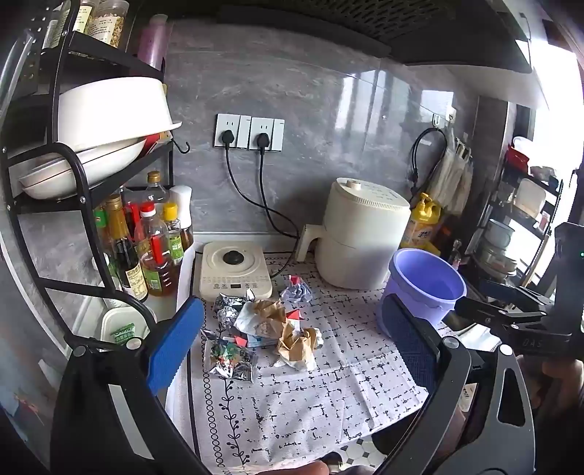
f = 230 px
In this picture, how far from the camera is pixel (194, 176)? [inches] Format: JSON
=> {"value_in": 21.4}
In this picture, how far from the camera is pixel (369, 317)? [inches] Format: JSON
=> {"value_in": 19.8}
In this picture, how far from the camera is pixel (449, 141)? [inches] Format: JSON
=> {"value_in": 25.6}
